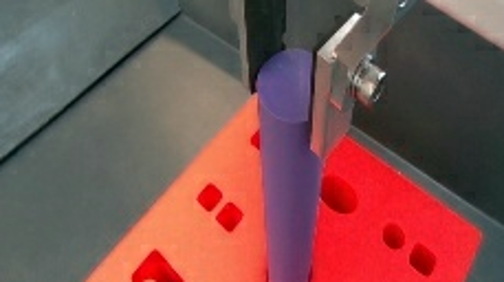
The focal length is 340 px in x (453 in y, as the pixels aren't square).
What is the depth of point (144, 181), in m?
0.38
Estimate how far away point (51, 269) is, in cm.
33.0
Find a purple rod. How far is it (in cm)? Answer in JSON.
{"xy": [291, 168], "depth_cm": 15.8}
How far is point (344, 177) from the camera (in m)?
0.30
